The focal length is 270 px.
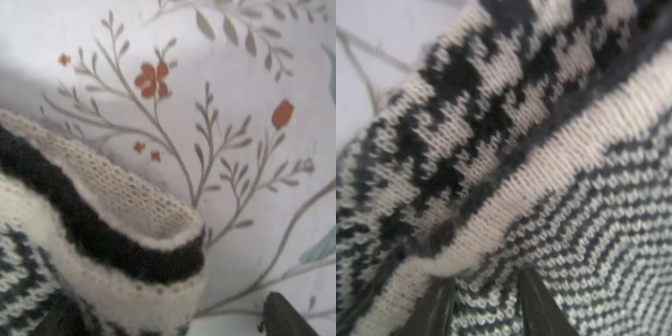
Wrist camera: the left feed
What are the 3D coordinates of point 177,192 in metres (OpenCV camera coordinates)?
(0.004, 0.008, 0.099)

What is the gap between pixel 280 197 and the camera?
9.7 centimetres

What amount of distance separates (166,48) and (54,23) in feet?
0.138

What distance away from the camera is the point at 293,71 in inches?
3.70

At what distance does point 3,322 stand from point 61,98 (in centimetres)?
7.9

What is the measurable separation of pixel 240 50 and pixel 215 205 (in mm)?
53

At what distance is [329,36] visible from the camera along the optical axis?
0.092 m

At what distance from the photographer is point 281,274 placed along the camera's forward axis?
0.100 metres

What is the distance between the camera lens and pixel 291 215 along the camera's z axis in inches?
3.85

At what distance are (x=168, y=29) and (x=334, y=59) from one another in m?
0.060

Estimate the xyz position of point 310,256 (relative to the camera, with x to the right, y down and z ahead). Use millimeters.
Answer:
(52, 30, 98)

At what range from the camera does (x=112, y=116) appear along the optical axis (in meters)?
0.099

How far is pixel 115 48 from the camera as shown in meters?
0.097

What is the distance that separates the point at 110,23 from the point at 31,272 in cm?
8.8

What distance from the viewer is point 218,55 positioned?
0.312 ft

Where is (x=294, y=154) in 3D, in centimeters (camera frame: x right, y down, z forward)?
(4.6, -0.5, 9.6)

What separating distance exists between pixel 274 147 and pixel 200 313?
0.209 ft

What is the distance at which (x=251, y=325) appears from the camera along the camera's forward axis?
102 millimetres
